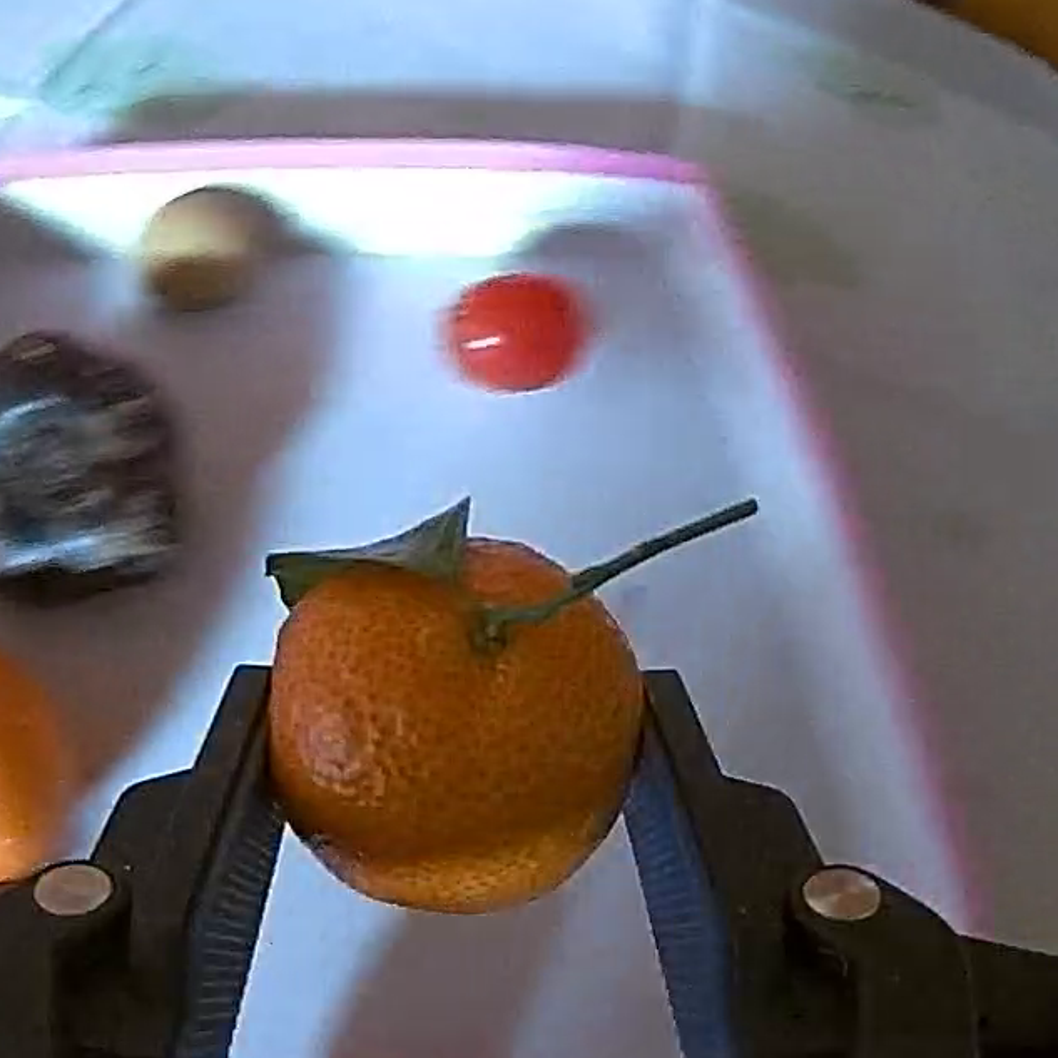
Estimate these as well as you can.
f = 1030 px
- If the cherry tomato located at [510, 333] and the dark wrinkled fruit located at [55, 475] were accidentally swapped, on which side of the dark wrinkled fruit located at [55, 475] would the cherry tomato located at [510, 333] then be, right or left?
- left
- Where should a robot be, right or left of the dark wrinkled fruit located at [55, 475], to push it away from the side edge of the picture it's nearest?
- left
